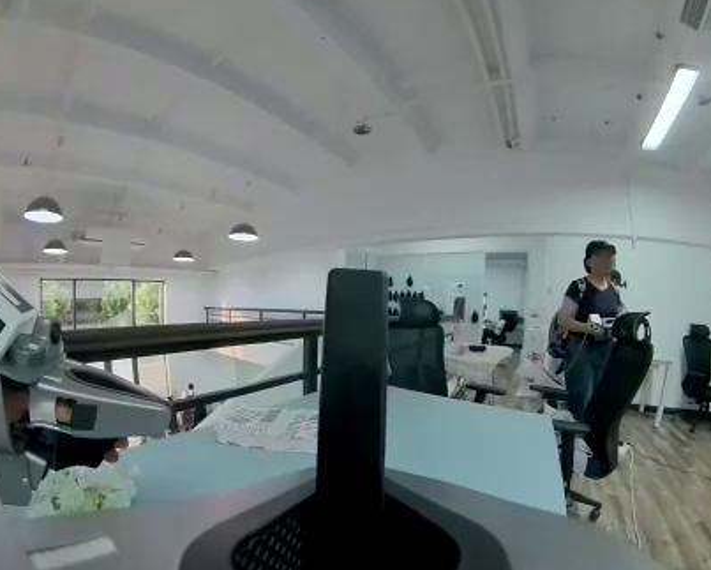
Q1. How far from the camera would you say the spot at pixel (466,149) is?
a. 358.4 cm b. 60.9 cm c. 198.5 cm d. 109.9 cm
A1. a. 358.4 cm

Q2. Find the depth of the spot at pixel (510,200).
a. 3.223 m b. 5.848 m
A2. a. 3.223 m

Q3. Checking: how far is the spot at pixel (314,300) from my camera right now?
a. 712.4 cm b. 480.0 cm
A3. b. 480.0 cm

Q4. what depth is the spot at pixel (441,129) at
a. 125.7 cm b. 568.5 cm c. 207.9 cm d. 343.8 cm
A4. d. 343.8 cm

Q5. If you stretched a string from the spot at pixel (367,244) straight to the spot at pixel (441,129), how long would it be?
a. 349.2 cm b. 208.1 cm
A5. b. 208.1 cm

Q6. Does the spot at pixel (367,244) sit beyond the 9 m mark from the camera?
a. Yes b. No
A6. b. No

